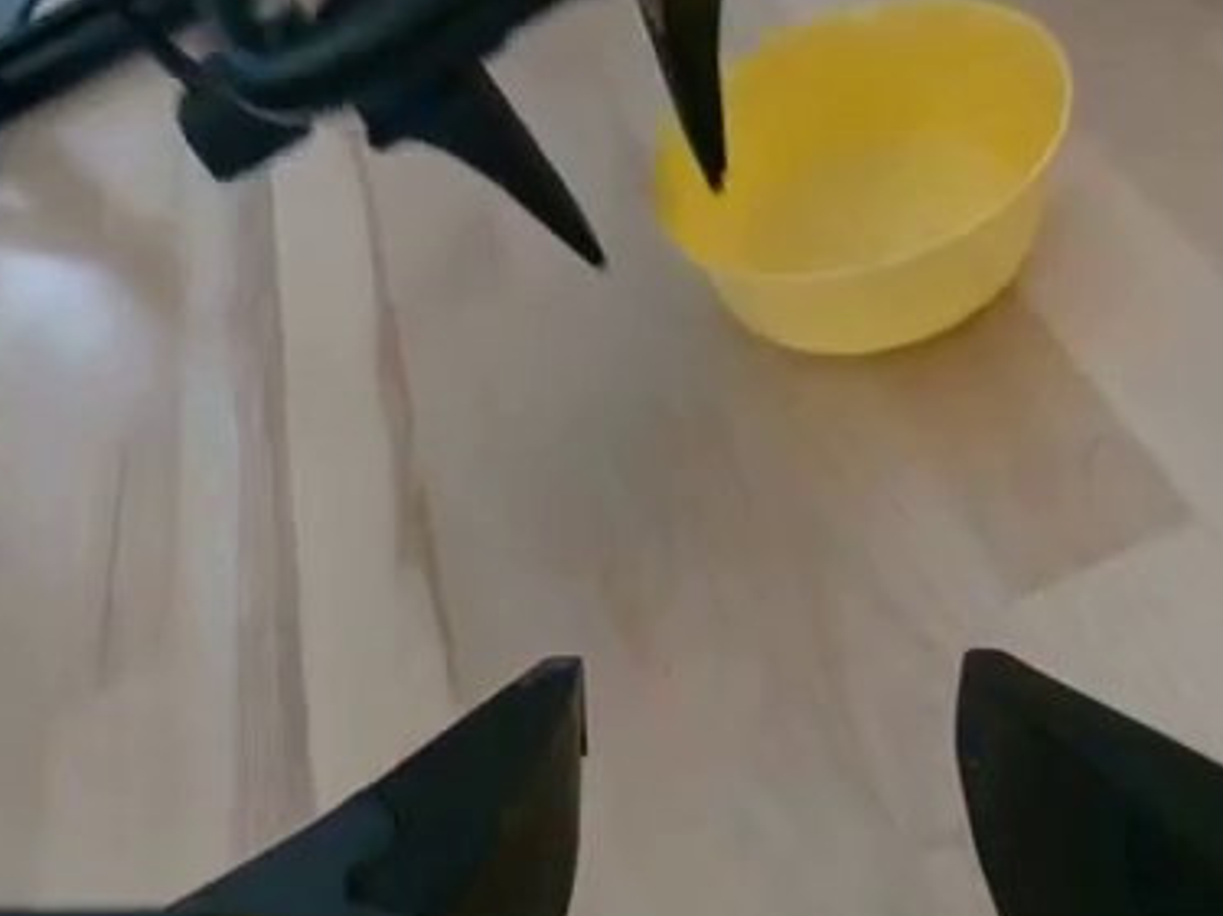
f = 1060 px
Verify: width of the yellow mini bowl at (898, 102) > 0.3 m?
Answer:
No
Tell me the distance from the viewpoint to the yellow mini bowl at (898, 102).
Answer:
Approximately 33.8 cm.
